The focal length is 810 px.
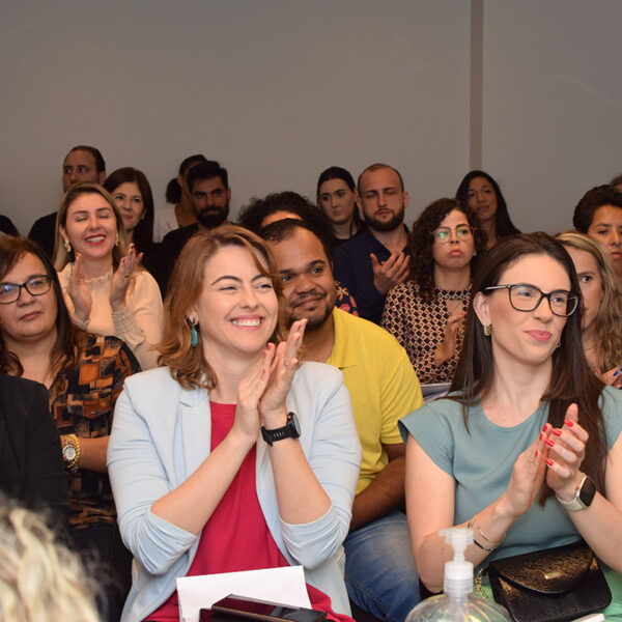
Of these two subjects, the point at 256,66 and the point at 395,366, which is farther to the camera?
the point at 256,66

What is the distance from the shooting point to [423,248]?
141 inches

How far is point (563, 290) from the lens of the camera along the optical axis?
1853mm

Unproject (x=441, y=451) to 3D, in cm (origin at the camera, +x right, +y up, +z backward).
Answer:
(29, -31, -181)

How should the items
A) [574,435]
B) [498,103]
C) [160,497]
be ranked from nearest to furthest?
[574,435], [160,497], [498,103]

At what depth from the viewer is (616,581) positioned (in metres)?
1.65

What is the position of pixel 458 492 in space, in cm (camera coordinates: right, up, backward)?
(33, -41, -180)

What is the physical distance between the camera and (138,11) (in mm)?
5652

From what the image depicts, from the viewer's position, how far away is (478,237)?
3.71 m

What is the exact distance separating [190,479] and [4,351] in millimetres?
1026

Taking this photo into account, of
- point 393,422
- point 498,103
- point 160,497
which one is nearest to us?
point 160,497

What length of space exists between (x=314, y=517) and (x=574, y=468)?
524mm

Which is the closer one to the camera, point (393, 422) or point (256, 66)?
point (393, 422)

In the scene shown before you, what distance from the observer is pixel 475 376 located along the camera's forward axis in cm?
194

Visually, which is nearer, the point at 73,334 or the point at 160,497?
the point at 160,497

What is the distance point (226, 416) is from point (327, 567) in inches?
16.2

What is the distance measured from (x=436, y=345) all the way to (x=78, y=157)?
8.97 ft

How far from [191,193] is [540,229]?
2529 mm

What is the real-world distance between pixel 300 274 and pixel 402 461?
2.17 ft

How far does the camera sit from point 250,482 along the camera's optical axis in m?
1.79

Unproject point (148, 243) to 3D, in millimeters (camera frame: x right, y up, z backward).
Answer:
(-887, 371, -4414)

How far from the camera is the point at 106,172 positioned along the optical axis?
18.2 feet

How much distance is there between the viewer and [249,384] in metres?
1.69
